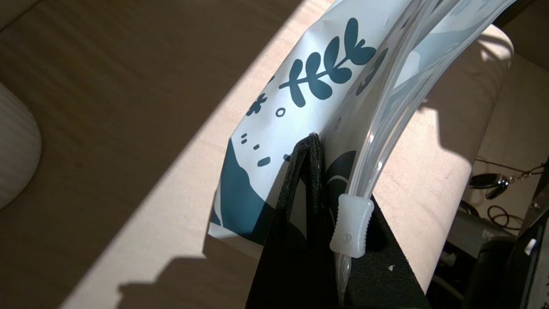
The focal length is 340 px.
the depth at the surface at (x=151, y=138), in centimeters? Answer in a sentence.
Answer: The camera sees the surface at (x=151, y=138) at a depth of 22.8 cm.
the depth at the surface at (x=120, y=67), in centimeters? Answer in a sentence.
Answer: The camera sees the surface at (x=120, y=67) at a depth of 24.0 cm.
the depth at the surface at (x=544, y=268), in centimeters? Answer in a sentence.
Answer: The camera sees the surface at (x=544, y=268) at a depth of 36.3 cm.
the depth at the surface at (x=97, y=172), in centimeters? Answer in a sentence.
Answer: The camera sees the surface at (x=97, y=172) at a depth of 21.4 cm.
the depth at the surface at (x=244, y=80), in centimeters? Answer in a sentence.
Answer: The camera sees the surface at (x=244, y=80) at a depth of 25.7 cm.
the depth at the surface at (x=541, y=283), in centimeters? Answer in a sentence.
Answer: The camera sees the surface at (x=541, y=283) at a depth of 35.7 cm.
